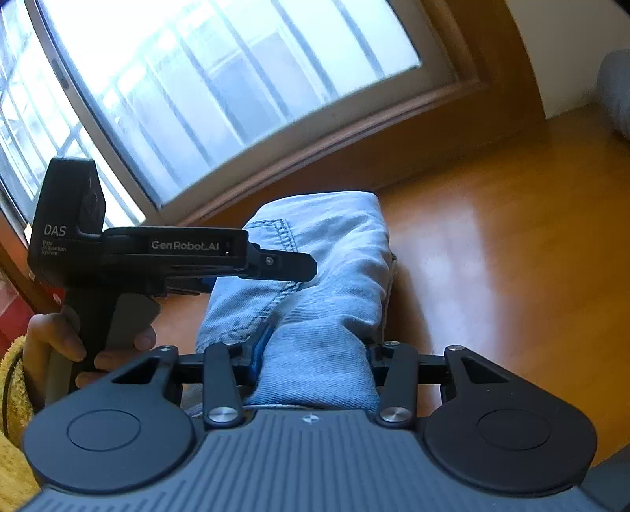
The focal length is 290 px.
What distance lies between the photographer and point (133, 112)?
1.500ft

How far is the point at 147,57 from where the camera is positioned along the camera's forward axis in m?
0.393

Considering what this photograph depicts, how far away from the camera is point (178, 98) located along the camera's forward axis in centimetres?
44.7

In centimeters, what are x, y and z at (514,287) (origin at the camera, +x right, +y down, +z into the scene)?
(12.8, 1.2, 16.4)

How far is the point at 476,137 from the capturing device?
34.0cm

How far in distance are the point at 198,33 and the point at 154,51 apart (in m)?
0.102

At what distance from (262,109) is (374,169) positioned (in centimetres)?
24.4

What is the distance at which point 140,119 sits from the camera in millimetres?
466

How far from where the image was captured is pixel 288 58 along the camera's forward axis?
407 millimetres

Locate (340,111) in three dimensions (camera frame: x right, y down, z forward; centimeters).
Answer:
(3.3, -25.3, 42.1)

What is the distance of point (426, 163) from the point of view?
0.362 m

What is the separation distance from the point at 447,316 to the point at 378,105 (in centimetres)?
37.3

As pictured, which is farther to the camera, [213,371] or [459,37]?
[459,37]

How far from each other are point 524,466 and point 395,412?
33 mm

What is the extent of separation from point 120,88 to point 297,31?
0.387 m

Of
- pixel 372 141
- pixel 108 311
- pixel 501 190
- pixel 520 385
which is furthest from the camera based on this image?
pixel 372 141

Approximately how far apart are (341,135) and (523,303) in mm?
328

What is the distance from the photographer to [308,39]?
1.266ft

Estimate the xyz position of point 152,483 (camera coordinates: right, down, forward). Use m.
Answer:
(-0.029, 0.037, 0.034)

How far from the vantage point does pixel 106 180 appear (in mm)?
526

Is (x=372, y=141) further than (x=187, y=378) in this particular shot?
Yes

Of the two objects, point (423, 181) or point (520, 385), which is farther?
point (423, 181)

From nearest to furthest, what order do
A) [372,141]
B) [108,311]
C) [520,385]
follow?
1. [520,385]
2. [108,311]
3. [372,141]
